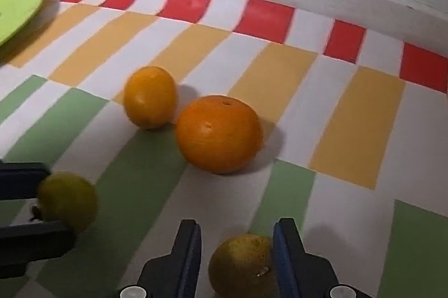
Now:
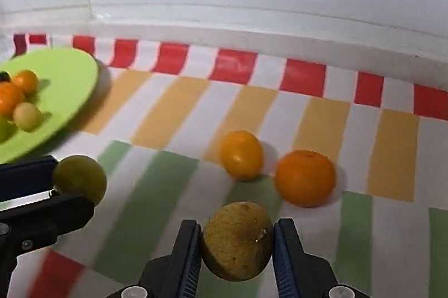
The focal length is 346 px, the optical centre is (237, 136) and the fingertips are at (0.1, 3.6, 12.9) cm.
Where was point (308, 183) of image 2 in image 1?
[219, 139]
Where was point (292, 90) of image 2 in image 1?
[248, 32]
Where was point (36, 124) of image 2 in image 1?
out of view
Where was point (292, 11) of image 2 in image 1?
out of view
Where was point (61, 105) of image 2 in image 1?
out of view
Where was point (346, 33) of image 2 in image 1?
out of view
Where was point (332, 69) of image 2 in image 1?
[302, 13]
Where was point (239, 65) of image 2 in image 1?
[192, 1]
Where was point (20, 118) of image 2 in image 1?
out of view
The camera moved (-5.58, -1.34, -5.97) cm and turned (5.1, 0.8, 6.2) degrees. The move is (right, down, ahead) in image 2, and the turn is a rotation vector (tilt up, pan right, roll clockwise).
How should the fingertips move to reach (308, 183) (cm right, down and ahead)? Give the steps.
Match in image 1: (219, 139)
Lens distortion: small
With the camera's turn undone = (219, 139) rotated by (-5.1, -0.8, -6.2) degrees = (216, 172)
Shift in x = 216 - 308 = -92 px
Pixels from centre = 216 - 237 = -21 px
Depth = (focal length * move right - pixels from centre * move ahead) / shift = (346 * (-5.58) - (-21) * (-5.97)) / (-92) = (-1930.68 - 125.37) / (-92) = -2056.05 / (-92) = 22.3 cm
Right of the camera = (x - centre x) * depth / focal length = (308 - 237) * 22.3 / 346 = 4.6 cm
Down from the camera = (y - centre y) * depth / focal length = (183 - 136) * 22.3 / 346 = 3.0 cm
Offset = (right, down, depth) - fingertips = (4.6, 3.0, 22.3) - (0.1, 3.6, 12.9) = (4.5, -0.6, 9.4) cm
Between the fingers? no
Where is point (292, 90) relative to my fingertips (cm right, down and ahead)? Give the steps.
Match in image 1: (248, 32)
Lens distortion: small
With the camera's turn undone = (248, 32) rotated by (-5.1, -0.8, -6.2) degrees = (234, 64)
Shift in x = 234 - 292 = -58 px
Pixels from centre = 234 - 237 = -3 px
Depth = (focal length * move right - pixels from centre * move ahead) / shift = (346 * (-5.58) - (-3) * (-5.97)) / (-58) = (-1930.68 - 17.91) / (-58) = -1948.59 / (-58) = 33.6 cm
Right of the camera = (x - centre x) * depth / focal length = (292 - 237) * 33.6 / 346 = 5.3 cm
Down from the camera = (y - centre y) * depth / focal length = (90 - 136) * 33.6 / 346 = -4.5 cm
Offset = (right, down, depth) - fingertips = (5.3, -4.5, 33.6) - (0.1, 3.6, 12.9) = (5.2, -8.1, 20.7) cm
Between the fingers? no
